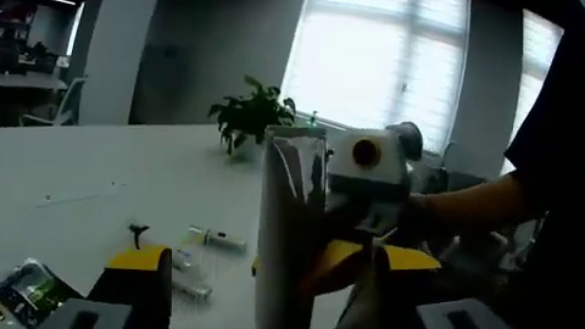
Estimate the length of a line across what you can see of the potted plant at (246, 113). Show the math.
Physical size ≈ 32.5 cm
Edge pixels: (219, 130), (280, 93)
Size in the image = √((280 - 219)² + (130 - 93)²) = 71 px
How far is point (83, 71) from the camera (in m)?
2.20
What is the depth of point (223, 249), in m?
0.48
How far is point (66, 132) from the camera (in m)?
0.80
